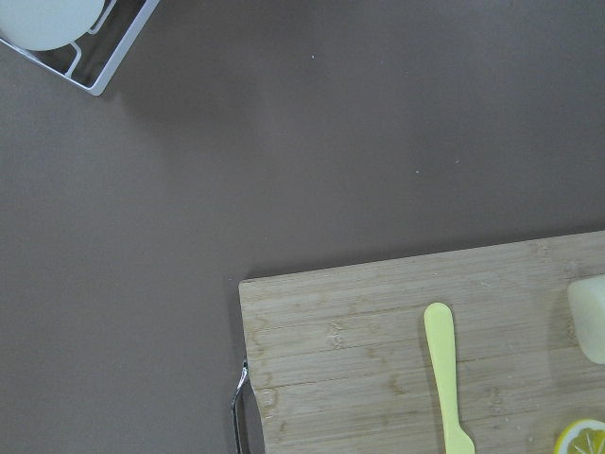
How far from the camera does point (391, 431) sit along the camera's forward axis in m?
0.341

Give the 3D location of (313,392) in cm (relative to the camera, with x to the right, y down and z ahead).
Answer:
(0.8, 12.7, 34.3)

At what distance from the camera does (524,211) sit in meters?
0.372

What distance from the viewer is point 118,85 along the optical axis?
381mm

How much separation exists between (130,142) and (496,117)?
0.315 meters

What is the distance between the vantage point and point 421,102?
38.1cm

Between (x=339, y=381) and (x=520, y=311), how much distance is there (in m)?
0.154

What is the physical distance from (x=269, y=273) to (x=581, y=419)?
27.2cm

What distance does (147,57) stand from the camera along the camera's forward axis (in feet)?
1.259

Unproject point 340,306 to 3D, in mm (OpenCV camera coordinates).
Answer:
(30, 61, 349)

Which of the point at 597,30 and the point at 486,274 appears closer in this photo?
the point at 486,274

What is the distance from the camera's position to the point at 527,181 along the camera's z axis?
37.5 cm

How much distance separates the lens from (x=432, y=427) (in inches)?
13.45

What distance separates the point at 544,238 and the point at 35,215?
1.386 ft

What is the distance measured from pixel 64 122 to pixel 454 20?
35.1 cm

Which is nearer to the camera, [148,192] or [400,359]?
[400,359]

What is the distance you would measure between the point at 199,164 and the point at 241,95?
0.230 feet

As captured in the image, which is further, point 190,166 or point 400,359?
point 190,166

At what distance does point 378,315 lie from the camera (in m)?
0.348

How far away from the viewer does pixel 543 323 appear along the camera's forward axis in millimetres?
350

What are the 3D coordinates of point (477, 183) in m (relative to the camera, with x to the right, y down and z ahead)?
(0.149, -0.040, 0.374)
